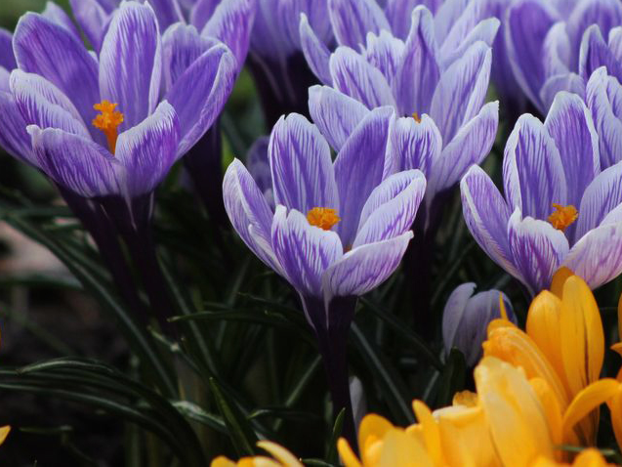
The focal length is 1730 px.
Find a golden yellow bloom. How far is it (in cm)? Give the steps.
Pixel: (559, 356)
Edge pixels: (545, 291), (578, 444)
Size in pixels = sqrt((578 - 545)^2 + (444 - 291)^2) = 157 px
Physical size ≈ 3.4 cm
Depth = focal length * physical size / size in pixels = 1730 * 3.4 / 157 = 37.5 cm
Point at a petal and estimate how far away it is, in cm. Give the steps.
Pixel: (360, 168)
Edge pixels: (343, 242), (378, 108)
Size in pixels = sqrt((378 - 343)^2 + (242 - 108)^2) = 138 px
Physical size ≈ 3.3 cm
Depth = focal length * physical size / size in pixels = 1730 * 3.3 / 138 = 41.4 cm
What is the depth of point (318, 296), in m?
0.397
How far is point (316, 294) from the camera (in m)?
0.396
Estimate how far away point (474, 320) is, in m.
0.417
